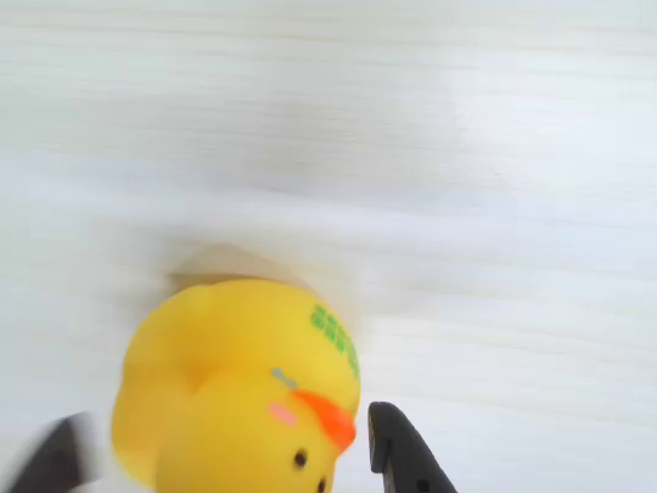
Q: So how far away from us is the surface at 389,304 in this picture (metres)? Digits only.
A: 0.128
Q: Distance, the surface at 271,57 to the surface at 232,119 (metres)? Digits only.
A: 0.019
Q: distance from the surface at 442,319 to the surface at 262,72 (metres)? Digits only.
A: 0.087
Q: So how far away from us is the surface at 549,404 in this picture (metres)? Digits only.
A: 0.131
